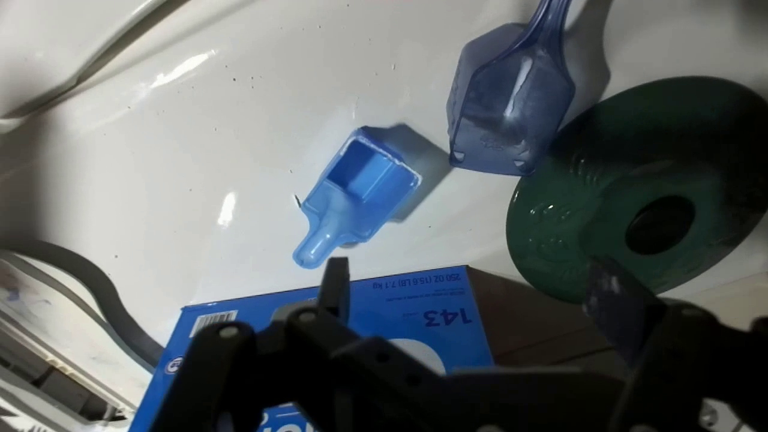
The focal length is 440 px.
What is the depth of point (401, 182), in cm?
36.0
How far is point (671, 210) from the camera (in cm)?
40.0
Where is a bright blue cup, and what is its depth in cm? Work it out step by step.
Location: (366, 180)
Edges: (316, 184), (377, 231)
Size in the image = sqrt((377 - 316)^2 + (231 - 184)^2) = 77 px
Real size ≈ 6.3 cm
Depth = focal length * real size / size in the image = 440 * 6.3 / 77 = 36.0 cm
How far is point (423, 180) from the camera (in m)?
0.376
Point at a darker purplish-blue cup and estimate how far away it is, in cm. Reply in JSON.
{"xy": [510, 105], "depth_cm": 26.7}
